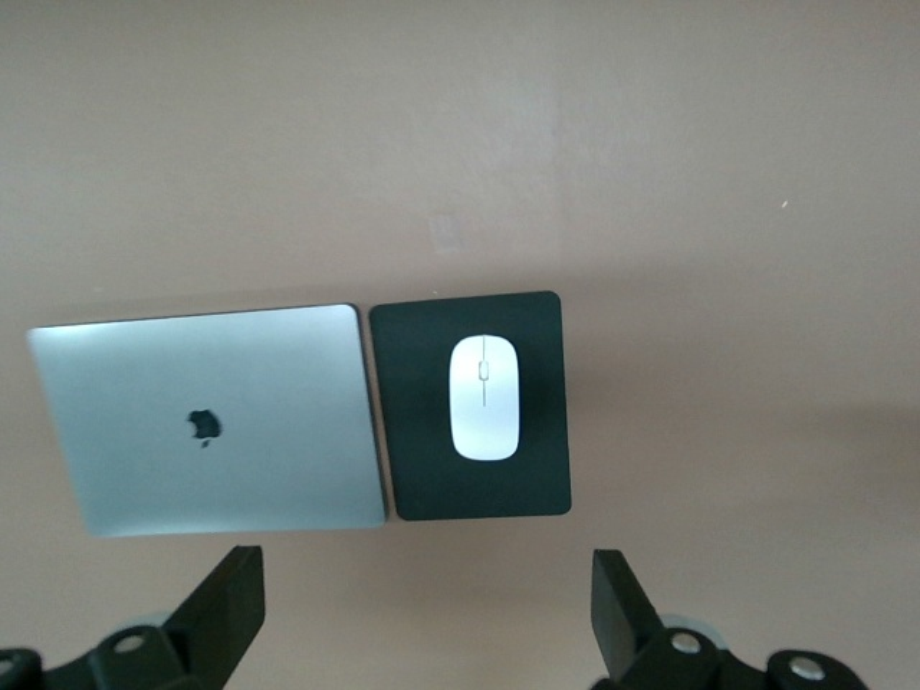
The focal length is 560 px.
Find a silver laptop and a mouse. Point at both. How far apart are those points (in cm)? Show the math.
Silver laptop: pixel (216, 423), depth ~ 50.1 cm
Mouse: pixel (483, 360), depth ~ 47.1 cm
Gap across the image ~ 24.7 cm
Depth gap = 50.1 - 47.1 = 3.0 cm
Total distance = sqrt(gap across the image**2 + depth gap**2) = sqrt(24.7**2 + 3.0**2) = 24.9 cm
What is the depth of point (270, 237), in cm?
46.3
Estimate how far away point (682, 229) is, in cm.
43.6
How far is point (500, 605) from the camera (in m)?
0.54
